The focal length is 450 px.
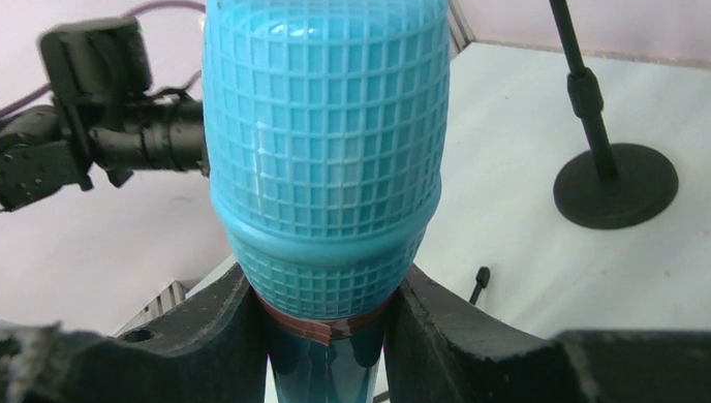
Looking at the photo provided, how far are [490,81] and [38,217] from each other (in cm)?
75.6

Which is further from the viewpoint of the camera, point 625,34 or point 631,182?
point 625,34

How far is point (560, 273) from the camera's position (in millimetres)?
444

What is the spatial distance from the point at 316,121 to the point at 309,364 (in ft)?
0.21

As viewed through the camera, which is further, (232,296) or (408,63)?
(232,296)

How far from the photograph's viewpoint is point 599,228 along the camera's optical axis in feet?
1.49

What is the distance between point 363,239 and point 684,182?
1.588 ft

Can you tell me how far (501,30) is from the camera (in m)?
0.79

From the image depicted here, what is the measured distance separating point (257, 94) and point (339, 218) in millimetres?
23

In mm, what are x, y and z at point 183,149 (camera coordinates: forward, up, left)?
(342, 41, 136)

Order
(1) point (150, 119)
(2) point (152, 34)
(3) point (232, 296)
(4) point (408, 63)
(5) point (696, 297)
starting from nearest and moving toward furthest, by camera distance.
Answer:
(4) point (408, 63) < (3) point (232, 296) < (1) point (150, 119) < (5) point (696, 297) < (2) point (152, 34)

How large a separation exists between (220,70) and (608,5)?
2.201ft

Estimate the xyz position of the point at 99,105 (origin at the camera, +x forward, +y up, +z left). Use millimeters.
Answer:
(334, 75, 201)

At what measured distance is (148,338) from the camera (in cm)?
7.0

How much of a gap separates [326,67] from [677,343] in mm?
47

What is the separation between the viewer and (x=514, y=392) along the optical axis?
4.9cm

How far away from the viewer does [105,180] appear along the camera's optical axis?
0.70 metres

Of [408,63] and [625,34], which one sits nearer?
[408,63]

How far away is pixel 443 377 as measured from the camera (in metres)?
0.06

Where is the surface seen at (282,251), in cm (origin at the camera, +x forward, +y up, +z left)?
(7.6, -0.9, 1.3)

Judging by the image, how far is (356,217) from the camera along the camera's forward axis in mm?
73

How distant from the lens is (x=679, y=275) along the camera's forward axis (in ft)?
1.28

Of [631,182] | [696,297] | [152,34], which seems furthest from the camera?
[152,34]
